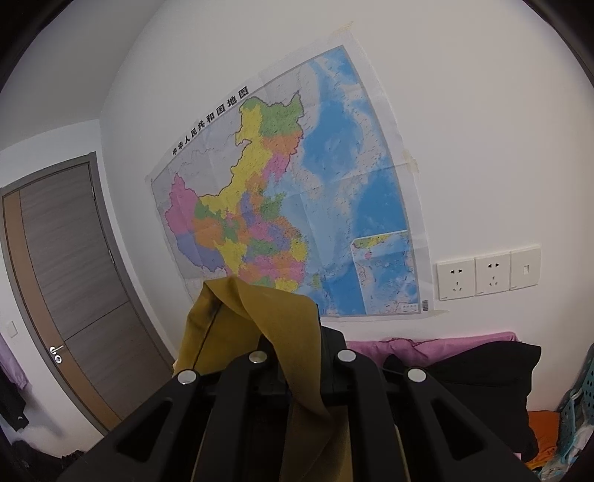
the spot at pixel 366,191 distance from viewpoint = 362 mm
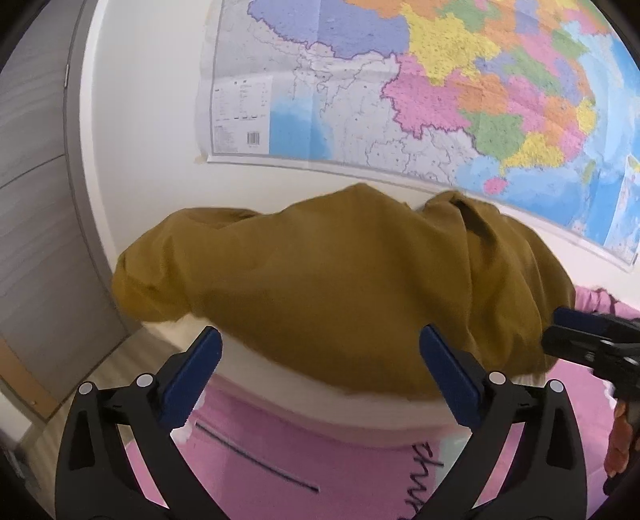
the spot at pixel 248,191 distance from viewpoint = 450 mm
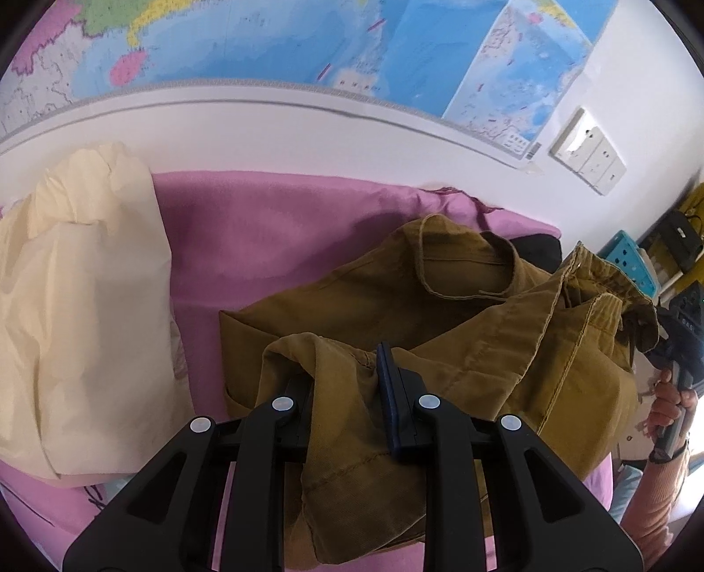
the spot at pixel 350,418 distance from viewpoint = 79 mm
